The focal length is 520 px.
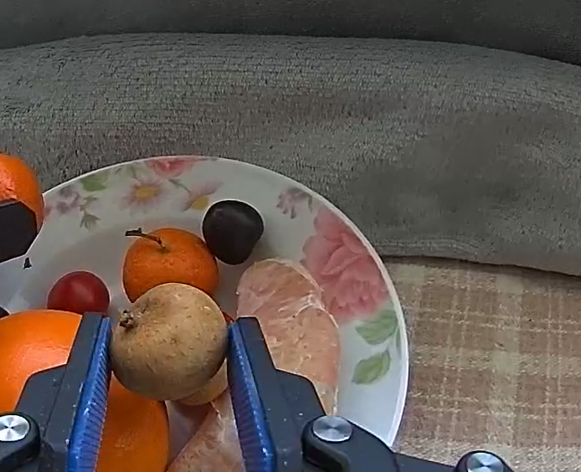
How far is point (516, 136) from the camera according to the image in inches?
7.54

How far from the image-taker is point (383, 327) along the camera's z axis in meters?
0.172

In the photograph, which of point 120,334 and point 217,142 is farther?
point 217,142

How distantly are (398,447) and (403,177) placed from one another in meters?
0.103

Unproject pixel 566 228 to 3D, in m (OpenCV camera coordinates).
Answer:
(0.119, -0.001, 0.198)

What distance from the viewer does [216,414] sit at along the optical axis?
14.4 centimetres

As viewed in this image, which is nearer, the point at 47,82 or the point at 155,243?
the point at 155,243

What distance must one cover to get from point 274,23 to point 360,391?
0.493ft

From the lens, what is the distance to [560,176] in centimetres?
19.1

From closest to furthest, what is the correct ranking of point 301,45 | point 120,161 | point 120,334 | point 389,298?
1. point 120,334
2. point 389,298
3. point 301,45
4. point 120,161

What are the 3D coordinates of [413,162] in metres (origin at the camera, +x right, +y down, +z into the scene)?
(0.050, -0.028, 0.202)

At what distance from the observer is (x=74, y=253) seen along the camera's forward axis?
0.686 feet

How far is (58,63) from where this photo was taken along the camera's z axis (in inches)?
8.39

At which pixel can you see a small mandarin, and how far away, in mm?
[169, 264], 183 mm

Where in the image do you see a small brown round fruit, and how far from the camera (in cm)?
[169, 340], 10.6 cm

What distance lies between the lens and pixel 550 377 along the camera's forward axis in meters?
0.188

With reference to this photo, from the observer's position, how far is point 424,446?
6.91 inches

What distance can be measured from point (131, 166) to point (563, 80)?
0.190m

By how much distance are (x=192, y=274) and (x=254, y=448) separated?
10.9 centimetres

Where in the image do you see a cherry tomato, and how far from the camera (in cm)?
(79, 294), 18.6 cm
